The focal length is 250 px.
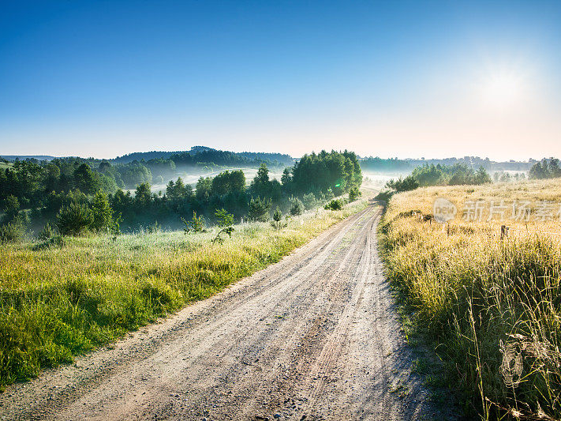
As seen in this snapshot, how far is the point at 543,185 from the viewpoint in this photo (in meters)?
37.3

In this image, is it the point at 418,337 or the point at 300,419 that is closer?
the point at 300,419

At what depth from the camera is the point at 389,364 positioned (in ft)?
14.2

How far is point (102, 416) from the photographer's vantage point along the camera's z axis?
354 centimetres

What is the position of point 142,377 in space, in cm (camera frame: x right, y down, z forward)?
(-229, 280, 431)

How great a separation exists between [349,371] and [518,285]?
12.4 feet

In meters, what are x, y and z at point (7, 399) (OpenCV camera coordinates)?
(-3.94, 2.74, 3.83)

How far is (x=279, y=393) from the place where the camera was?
3.82 meters

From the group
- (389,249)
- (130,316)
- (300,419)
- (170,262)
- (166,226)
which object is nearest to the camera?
(300,419)

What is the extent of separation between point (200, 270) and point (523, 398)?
842 cm

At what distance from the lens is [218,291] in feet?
27.3

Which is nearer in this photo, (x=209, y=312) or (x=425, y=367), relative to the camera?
(x=425, y=367)

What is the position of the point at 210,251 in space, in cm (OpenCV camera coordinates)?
(-292, 176, 1073)

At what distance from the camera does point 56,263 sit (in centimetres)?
952

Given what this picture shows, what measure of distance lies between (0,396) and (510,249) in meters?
9.44

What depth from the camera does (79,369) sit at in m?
4.51

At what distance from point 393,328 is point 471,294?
1.79 m

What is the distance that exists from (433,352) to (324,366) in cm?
209

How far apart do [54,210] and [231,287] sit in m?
89.9

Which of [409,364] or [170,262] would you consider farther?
[170,262]

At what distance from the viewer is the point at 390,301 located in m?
7.08

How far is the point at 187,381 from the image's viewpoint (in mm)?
4165

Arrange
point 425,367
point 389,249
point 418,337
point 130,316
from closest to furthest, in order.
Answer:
point 425,367, point 418,337, point 130,316, point 389,249
